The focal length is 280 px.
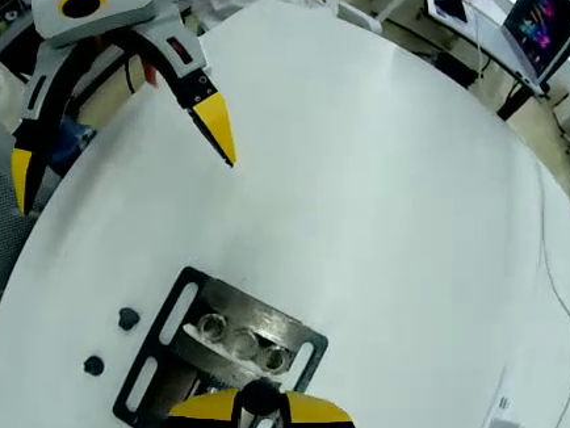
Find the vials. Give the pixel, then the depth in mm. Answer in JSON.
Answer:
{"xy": [242, 342], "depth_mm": 161}

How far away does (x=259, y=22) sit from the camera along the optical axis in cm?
38.1

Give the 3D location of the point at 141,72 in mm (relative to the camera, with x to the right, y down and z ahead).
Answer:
(-745, -814, 1242)

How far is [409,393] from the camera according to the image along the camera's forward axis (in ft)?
0.679

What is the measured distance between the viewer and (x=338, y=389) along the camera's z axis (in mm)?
201

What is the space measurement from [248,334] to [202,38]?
40.2 cm

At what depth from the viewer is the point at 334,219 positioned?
0.259 meters

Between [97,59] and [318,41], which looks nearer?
[318,41]

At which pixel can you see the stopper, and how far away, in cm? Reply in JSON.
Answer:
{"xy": [260, 398], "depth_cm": 10.3}

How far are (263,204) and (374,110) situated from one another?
20.0 centimetres

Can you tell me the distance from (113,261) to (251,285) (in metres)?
0.127

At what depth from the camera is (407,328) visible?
23.1cm

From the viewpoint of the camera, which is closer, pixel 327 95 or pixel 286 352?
pixel 286 352

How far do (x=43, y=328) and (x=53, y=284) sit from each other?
0.046 meters

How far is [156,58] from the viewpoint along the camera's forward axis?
15.4 cm

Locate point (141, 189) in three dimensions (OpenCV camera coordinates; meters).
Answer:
(-0.136, -0.027, 0.241)

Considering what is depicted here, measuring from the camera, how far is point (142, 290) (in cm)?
20.6

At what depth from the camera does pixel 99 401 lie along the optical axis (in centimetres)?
16.0

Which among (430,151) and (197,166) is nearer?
(197,166)
